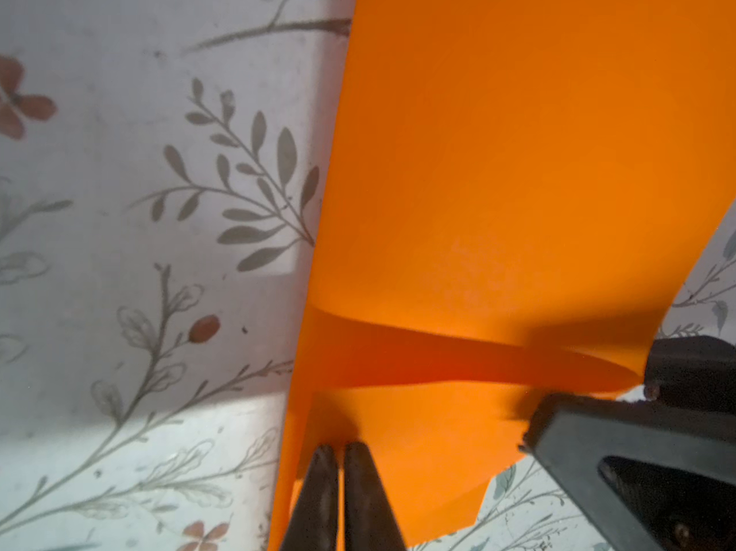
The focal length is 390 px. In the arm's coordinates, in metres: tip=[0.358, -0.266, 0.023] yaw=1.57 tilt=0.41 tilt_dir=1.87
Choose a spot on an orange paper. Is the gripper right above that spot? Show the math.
Orange paper: at (585, 51)
Spot straight below the gripper: (321, 425)
Offset right in the image ~ 0.058 m
Offset up in the image ~ 0.088 m
Image right, in the arm's axes = (cos(yaw), sin(yaw)) = (cos(1.57), sin(1.57)) = (0.001, 1.000)
Image up, in the arm's axes = (-sin(yaw), cos(yaw)) = (-1.000, 0.001)
Move = offset right * image right + offset up * image up = 0.058 * (0.001, 1.000) + 0.088 * (-1.000, 0.001) = (-0.088, 0.058) m
Goal = tip + move = (0.358, -0.266) + (-0.088, 0.058) = (0.270, -0.208) m
Distance to move = sqrt((-0.088)**2 + 0.058**2) = 0.105 m
Lined up (within 0.02 m)? 0.105 >= 0.02, so no
